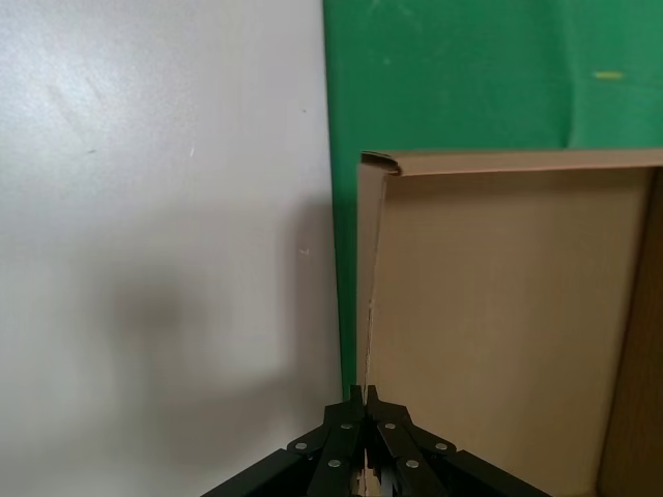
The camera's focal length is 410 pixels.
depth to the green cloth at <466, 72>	32.4 centimetres
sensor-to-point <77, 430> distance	22.0 centimetres
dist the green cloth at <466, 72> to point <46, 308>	33.0 centimetres
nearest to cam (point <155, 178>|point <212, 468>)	Point <155, 178>
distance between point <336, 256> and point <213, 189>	9.6 centimetres
